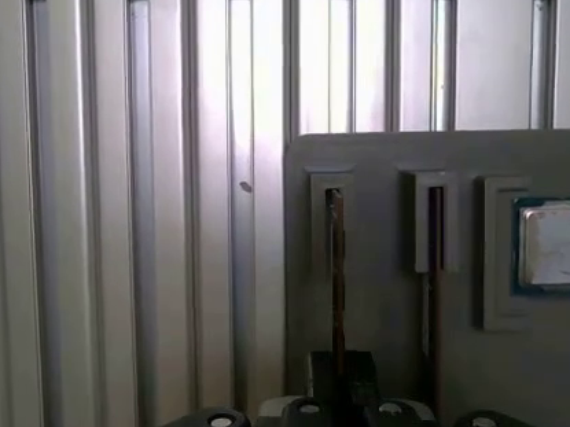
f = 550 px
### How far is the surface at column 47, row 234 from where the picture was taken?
About 21.9 centimeters

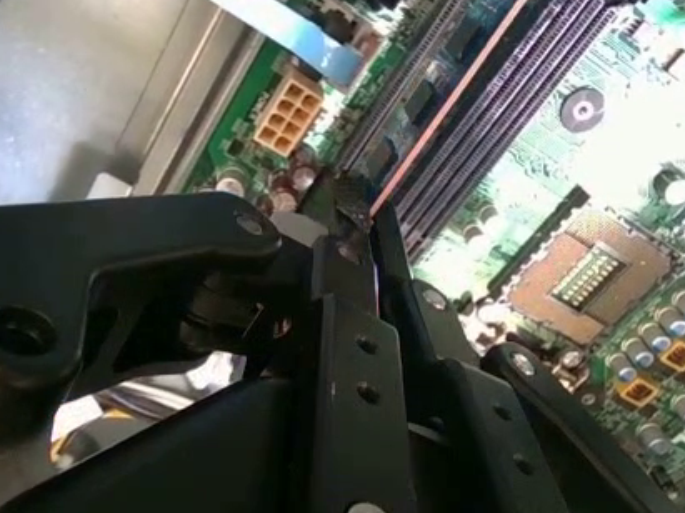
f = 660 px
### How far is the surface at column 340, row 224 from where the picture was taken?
About 14.0 centimeters

